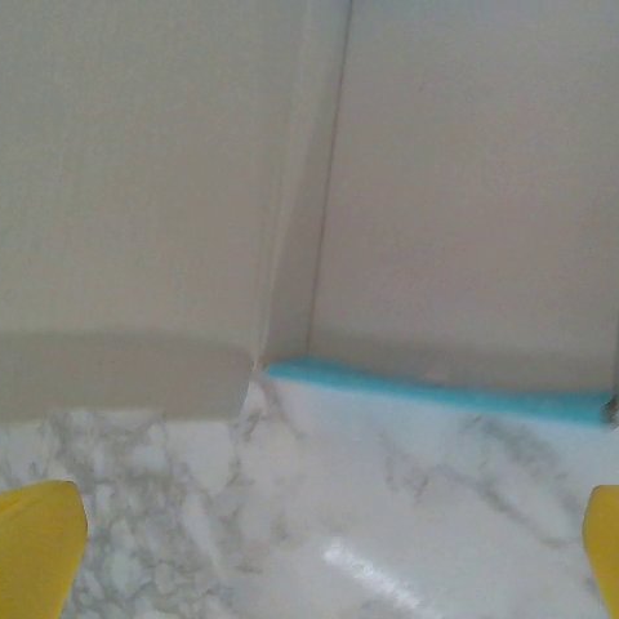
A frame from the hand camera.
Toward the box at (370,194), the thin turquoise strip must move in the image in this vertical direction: up.
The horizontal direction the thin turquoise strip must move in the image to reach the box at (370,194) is left.
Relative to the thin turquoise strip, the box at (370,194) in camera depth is farther.
